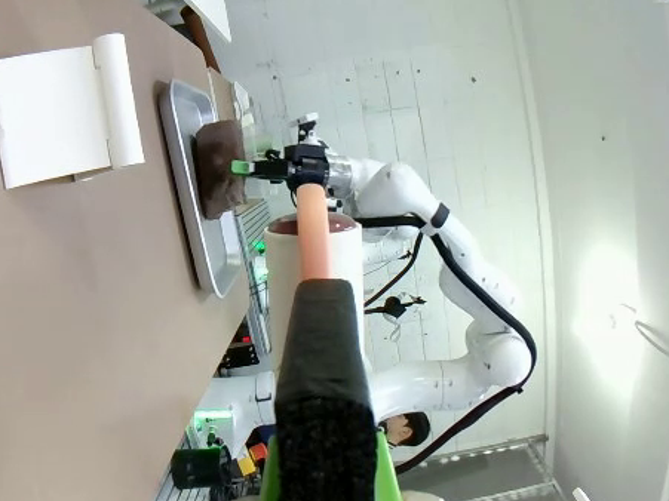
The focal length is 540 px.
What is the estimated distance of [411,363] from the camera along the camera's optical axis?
1.09m

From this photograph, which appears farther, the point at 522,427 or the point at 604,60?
the point at 522,427

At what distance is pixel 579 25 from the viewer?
267.2 cm

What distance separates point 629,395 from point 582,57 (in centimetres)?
193.1

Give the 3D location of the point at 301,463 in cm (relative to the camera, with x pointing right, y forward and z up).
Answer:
(-0.6, 9.7, -4.0)

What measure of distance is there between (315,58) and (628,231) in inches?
95.04

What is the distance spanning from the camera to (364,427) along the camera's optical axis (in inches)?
3.90

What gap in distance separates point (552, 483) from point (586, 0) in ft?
11.21

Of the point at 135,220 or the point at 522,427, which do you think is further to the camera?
the point at 522,427

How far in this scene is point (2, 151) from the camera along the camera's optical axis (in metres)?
0.34

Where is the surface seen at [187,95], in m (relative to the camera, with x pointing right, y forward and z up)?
(-0.255, 0.906, 0.278)

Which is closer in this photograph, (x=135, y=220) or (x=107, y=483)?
(x=107, y=483)

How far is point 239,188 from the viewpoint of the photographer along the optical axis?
950 mm

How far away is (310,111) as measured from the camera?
3.82m

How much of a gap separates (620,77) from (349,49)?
1.98 m

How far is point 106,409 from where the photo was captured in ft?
1.48

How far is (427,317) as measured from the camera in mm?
3946
